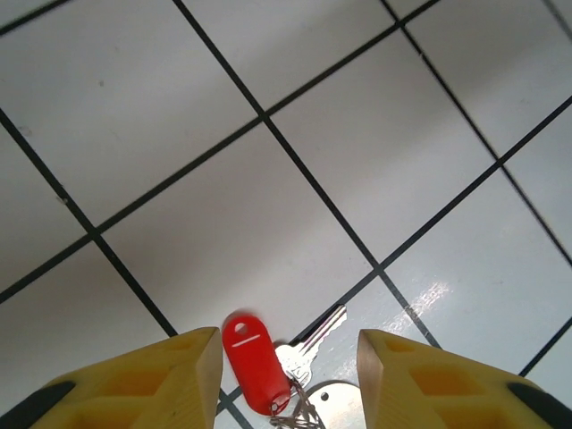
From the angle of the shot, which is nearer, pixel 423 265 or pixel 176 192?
pixel 176 192

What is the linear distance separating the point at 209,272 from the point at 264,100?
92 mm

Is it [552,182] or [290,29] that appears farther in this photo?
[552,182]

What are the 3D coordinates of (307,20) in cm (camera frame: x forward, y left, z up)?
(19.2, -1.3, 10.7)

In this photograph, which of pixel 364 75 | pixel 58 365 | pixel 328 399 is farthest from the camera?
pixel 364 75

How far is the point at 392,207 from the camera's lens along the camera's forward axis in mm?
192

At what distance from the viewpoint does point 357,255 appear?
186mm

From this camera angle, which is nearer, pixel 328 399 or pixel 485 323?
pixel 328 399

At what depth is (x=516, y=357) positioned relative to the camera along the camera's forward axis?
0.199 metres

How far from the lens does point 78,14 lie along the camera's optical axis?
0.556ft

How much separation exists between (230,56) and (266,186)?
0.230 ft

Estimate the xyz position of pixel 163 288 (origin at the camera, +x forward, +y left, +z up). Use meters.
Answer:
(0.166, 0.057, -0.034)

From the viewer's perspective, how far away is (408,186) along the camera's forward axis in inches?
7.68

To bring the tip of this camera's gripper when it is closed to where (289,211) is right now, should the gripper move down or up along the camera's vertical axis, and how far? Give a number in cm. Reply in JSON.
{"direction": "up", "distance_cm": 3.7}

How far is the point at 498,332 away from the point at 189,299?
0.170m

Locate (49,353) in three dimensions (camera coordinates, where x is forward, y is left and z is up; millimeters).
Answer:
(154, 103, -60)

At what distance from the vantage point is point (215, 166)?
17.6cm

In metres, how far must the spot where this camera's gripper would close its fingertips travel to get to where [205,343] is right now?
0.025

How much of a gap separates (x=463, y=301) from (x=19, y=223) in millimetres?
226

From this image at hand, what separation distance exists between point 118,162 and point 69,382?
12.3 cm

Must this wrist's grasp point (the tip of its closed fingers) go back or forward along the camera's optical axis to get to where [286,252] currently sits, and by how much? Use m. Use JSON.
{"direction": "forward", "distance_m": 0.085}

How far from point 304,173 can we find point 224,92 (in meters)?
0.058

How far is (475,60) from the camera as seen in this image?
0.211 meters

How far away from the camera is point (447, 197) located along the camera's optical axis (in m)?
0.199

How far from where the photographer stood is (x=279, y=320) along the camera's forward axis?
0.574 ft

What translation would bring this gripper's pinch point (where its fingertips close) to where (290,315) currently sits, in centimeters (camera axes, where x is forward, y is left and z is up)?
(8.3, -0.2, -1.5)

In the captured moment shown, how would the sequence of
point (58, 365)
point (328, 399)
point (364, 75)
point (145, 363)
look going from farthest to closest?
1. point (364, 75)
2. point (328, 399)
3. point (58, 365)
4. point (145, 363)
